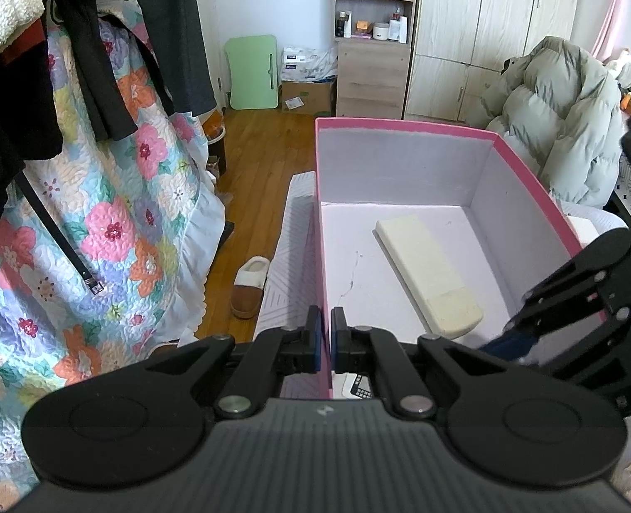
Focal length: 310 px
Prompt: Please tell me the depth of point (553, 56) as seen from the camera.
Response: 0.65 m

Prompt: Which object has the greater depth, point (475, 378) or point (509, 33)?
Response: point (509, 33)

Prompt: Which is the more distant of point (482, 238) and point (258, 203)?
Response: point (258, 203)

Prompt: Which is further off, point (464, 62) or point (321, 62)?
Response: point (321, 62)

